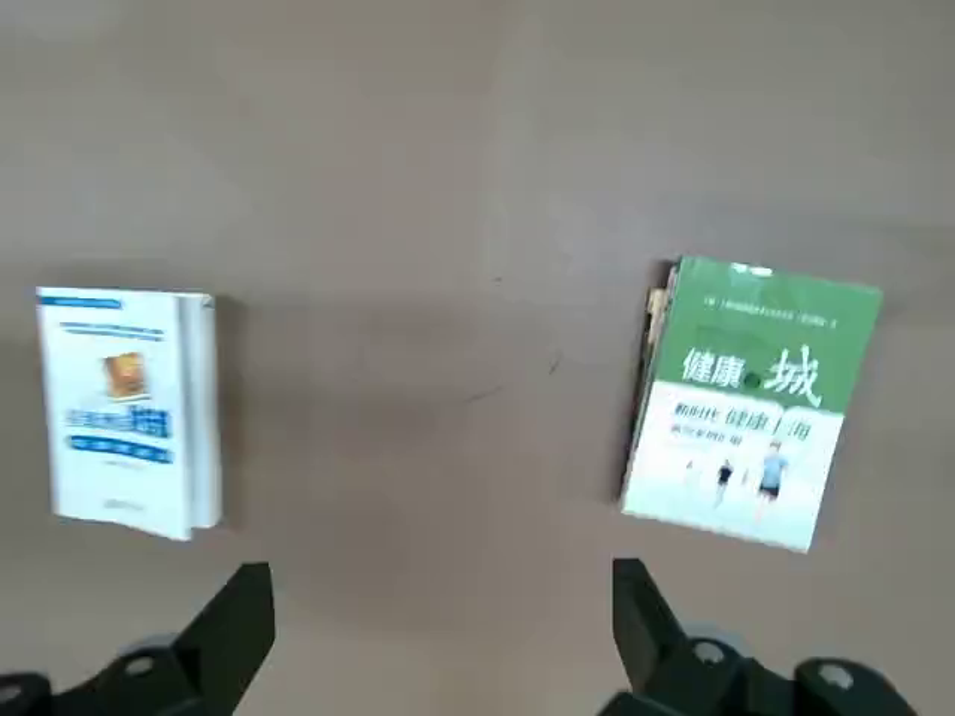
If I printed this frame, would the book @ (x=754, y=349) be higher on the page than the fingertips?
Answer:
Yes.
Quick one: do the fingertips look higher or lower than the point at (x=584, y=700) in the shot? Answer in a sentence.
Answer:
In the shot, the fingertips appear higher than the point at (x=584, y=700).
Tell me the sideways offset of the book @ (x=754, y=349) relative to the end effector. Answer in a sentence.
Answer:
With respect to the gripper tips, the lateral displacement of the book @ (x=754, y=349) is 9.8 in right.
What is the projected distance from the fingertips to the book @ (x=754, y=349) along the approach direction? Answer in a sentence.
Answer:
Along where the gripper points, the separation between its tips and the book @ (x=754, y=349) is 14.0 in.
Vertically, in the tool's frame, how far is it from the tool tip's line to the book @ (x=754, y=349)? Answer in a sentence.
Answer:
The gripper's vertical error to the book @ (x=754, y=349), expressed in its own frame, is 0.9 in up.
